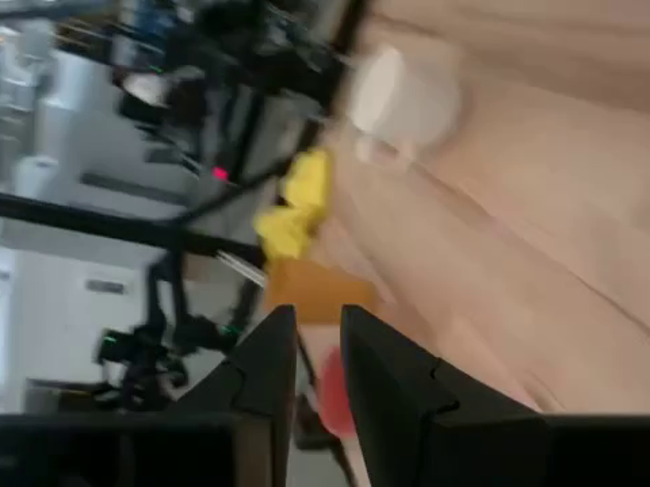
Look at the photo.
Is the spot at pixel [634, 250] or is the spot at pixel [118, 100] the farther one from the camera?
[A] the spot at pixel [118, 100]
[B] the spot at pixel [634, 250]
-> [A]
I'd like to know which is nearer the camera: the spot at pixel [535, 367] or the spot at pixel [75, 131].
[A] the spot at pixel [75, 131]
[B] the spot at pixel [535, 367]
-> [B]
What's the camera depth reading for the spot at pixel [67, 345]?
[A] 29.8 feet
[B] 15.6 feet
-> [B]
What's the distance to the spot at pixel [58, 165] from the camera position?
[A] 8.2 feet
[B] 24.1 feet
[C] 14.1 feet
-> [C]
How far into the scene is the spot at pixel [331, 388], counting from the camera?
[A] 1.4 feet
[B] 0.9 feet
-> [A]
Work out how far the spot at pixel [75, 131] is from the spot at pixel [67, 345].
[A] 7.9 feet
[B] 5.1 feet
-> [A]
